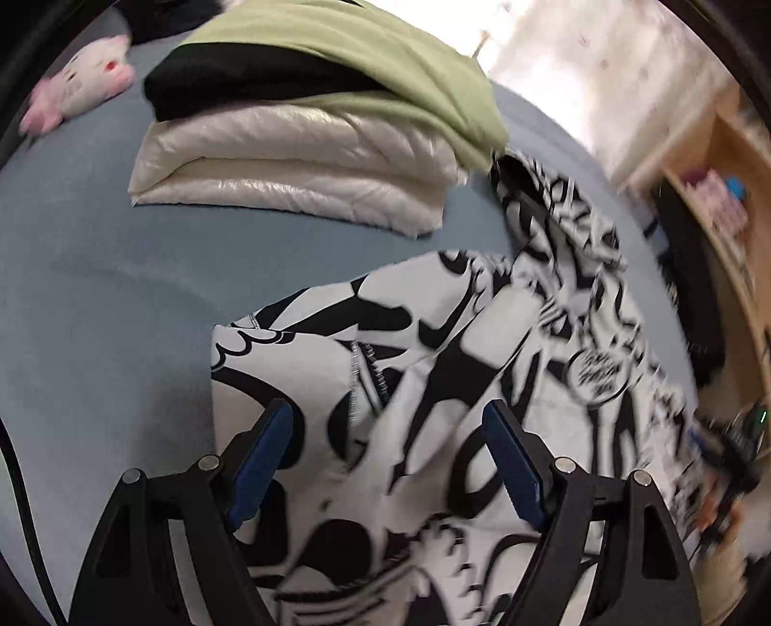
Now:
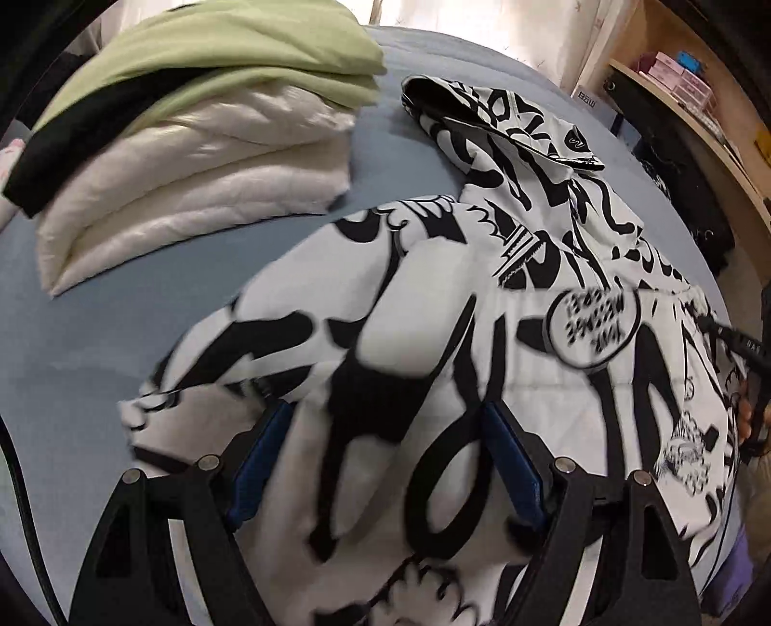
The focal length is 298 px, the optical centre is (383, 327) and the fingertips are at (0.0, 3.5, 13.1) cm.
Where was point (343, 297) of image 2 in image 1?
[432, 309]
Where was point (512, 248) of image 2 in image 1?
[544, 312]
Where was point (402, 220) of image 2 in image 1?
[480, 268]
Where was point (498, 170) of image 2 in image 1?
[548, 252]
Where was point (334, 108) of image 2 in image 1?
[458, 165]
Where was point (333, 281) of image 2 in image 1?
[428, 295]
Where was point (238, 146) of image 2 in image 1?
[379, 160]
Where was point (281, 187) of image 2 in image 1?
[395, 206]
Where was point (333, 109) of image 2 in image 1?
[458, 165]
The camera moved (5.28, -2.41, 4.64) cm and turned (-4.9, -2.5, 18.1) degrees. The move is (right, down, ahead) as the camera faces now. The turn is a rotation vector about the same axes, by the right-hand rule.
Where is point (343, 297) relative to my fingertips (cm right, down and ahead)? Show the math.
Match in image 1: (432, 309)
Lens distortion: small
Corrected for the turn = (432, 309) rotated by (4.9, 2.5, -18.1) degrees = (434, 267)
Disparity in x = 434 − 343 = 91 px
Pixels from centre = 434 − 383 = 51 px
Depth = (focal length × move right − pixels from centre × move ahead) / disparity = (298 × 5.28 − 51 × 4.64) / 91 = (1573.44 − 236.64) / 91 = 1336.8 / 91 = 14.7 cm
Right of the camera = (x − centre x) × depth / focal length = (343 − 383) × 14.7 / 298 = -2.0 cm
Down from the camera = (y − centre y) × depth / focal length = (297 − 327) × 14.7 / 298 = -1.5 cm
Offset = (right, down, depth) − fingertips = (-2.0, -1.5, 14.7) − (0.0, 3.5, 13.1) = (-2.0, -5.0, 1.6) cm
Between the fingers? no
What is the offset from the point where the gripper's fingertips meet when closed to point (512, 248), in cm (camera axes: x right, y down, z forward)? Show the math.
Match in image 1: (544, 312)
Lens distortion: too large to triangulate
Estimated depth ≈ 18.2 cm
Right of the camera ≈ 8.7 cm
Down from the camera ≈ -5.3 cm
Offset = (right, down, depth) − fingertips = (8.7, -5.3, 18.2) − (0.0, 3.5, 13.1) = (8.7, -8.8, 5.1) cm
Between the fingers? no
